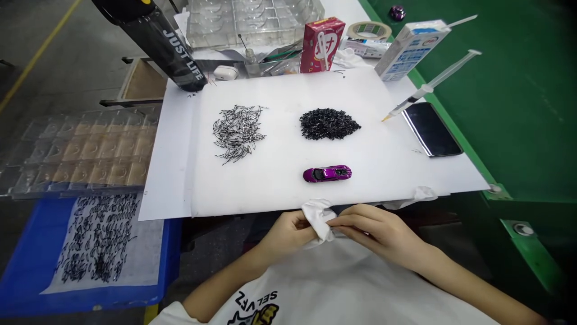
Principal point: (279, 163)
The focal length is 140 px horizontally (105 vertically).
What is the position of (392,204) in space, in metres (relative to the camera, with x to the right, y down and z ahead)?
(0.216, 0.105, 0.272)

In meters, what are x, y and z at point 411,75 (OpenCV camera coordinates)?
(0.329, -0.288, 0.352)

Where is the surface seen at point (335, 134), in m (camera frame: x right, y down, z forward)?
(0.105, -0.070, 0.265)

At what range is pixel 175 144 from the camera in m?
0.301

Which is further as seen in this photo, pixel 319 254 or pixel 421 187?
pixel 319 254

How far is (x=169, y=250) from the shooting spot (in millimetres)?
340

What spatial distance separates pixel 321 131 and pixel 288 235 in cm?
23.3

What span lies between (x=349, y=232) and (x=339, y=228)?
0.012 m

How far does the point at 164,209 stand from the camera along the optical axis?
0.258 metres

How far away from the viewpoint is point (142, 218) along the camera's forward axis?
10.19 inches

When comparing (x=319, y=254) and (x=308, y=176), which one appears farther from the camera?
(x=319, y=254)

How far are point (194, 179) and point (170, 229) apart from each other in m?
0.232

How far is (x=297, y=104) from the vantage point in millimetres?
303

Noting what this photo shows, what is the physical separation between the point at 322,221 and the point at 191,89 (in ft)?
1.555

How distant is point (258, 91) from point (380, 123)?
271mm

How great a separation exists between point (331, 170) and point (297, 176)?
0.057 meters

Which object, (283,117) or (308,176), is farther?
(283,117)

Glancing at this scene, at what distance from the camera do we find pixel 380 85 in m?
0.311

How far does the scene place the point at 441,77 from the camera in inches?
7.43

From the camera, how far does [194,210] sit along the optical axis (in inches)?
9.30

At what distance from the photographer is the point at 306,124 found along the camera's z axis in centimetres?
27.5
